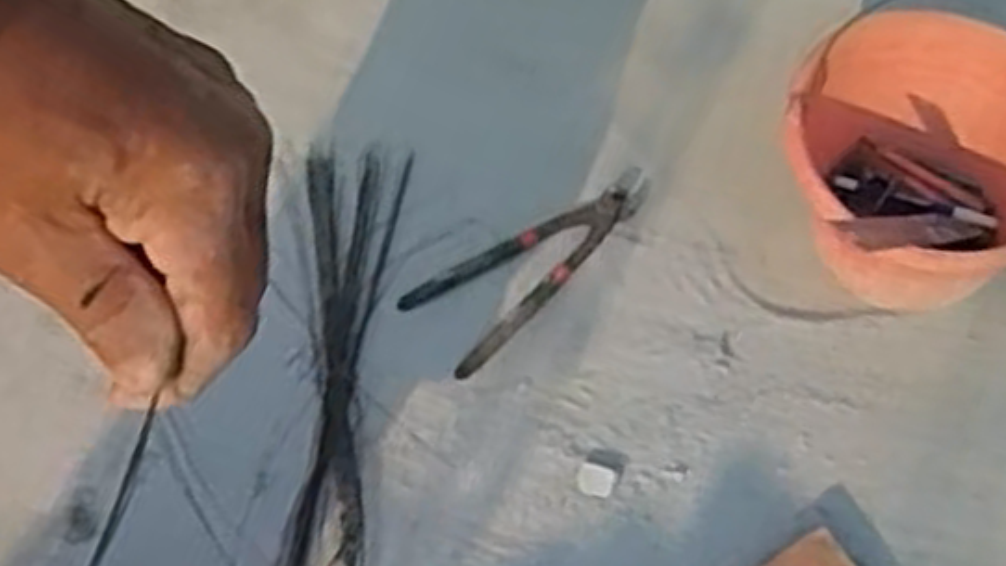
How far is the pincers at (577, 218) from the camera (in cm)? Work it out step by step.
Opposite edges: (398, 310), (643, 173)
Actual size ≈ 24.4 cm
Size in pixels = √((643 − 398)² + (310 − 173)²) = 281 px
Focal length ≈ 1360 px
Distance = focal length × actual size ÷ size in pixels = 1360 × 24.4 ÷ 281 = 118.1 cm
